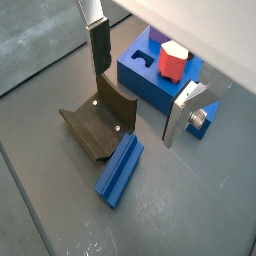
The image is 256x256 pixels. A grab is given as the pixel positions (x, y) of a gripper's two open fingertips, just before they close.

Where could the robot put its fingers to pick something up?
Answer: [[106, 159], [135, 183]]

